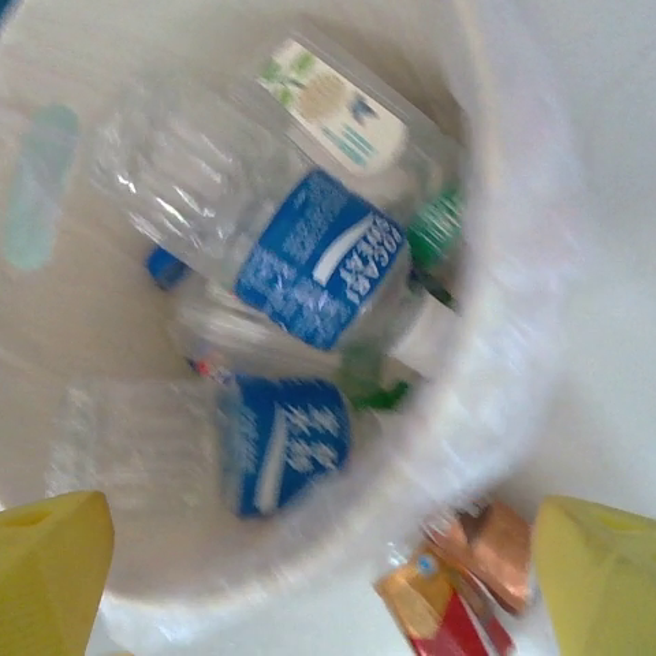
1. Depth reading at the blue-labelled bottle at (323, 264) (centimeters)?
It's about 19.9 cm away.
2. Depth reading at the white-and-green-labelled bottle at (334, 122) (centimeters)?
It's about 23.8 cm away.
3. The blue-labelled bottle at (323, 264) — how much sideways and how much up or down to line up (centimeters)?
Roughly 0.0 cm to the left and 0.4 cm up.
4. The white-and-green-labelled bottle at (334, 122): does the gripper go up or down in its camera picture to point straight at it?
Up, in the camera frame.
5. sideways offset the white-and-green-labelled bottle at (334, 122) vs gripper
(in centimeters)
For the white-and-green-labelled bottle at (334, 122): 0.4 cm to the right.
